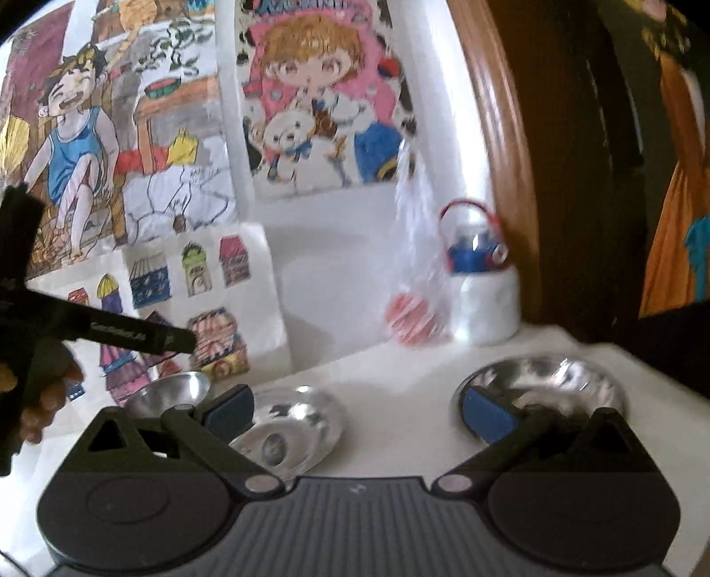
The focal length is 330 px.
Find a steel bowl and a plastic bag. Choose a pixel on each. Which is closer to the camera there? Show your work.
Steel bowl: at (188, 387), depth: about 36.8 cm
Plastic bag: at (415, 315), depth: about 44.2 cm
Comparison: 36.8 < 44.2
Closer: steel bowl
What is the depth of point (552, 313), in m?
0.469
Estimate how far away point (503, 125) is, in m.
0.391
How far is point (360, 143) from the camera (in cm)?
43.2
